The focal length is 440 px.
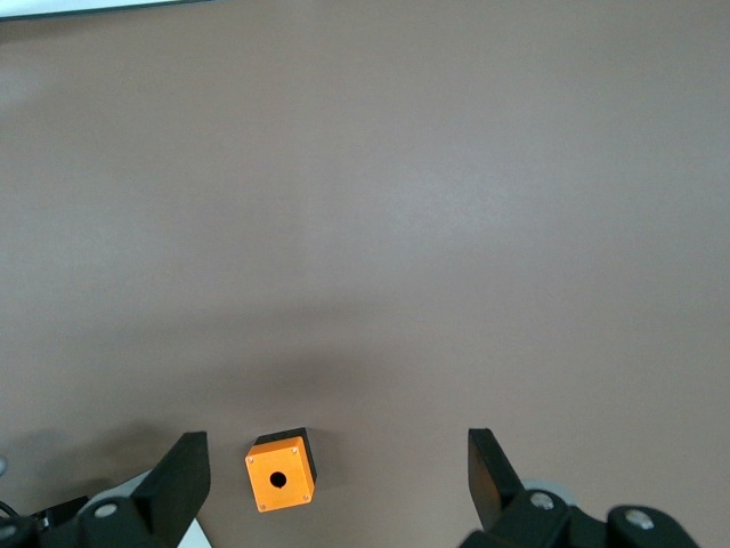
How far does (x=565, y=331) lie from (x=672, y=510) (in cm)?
30.7

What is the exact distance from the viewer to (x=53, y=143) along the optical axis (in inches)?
24.20

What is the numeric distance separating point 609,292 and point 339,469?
0.46 meters

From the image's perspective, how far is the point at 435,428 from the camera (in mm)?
632

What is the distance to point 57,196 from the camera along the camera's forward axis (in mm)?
621

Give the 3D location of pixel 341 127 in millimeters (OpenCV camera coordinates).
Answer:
(-36, -203, 602)

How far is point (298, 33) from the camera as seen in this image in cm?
59.3

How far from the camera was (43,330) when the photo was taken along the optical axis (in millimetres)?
637

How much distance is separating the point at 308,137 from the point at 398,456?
1.536 feet

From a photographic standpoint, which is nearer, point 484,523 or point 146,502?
point 146,502

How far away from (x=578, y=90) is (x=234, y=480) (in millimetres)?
732

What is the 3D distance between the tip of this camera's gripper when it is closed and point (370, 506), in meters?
0.56

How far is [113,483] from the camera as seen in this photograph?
653mm

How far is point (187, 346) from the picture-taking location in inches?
24.93

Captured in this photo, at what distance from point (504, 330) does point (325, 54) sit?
1.482ft

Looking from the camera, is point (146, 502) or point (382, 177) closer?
point (146, 502)

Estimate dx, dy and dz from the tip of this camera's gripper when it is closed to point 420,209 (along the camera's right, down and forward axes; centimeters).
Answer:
(8.3, -15.1, 44.4)

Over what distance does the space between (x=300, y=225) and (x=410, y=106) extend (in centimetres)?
22.0

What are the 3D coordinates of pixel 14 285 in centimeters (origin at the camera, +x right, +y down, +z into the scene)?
(-51.2, 1.5, 63.2)

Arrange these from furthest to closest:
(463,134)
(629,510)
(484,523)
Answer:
1. (463,134)
2. (484,523)
3. (629,510)

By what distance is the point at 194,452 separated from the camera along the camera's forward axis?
139 millimetres

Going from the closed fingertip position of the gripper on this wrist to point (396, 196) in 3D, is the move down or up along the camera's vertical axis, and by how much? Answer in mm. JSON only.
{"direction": "up", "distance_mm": 168}

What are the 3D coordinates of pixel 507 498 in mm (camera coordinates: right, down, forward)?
(36, 57, 113)

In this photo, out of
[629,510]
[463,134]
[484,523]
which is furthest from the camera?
[463,134]

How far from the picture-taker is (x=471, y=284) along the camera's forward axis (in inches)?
24.17

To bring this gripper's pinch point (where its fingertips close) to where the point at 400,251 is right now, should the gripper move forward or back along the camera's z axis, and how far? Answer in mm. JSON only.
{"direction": "forward", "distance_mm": 449}
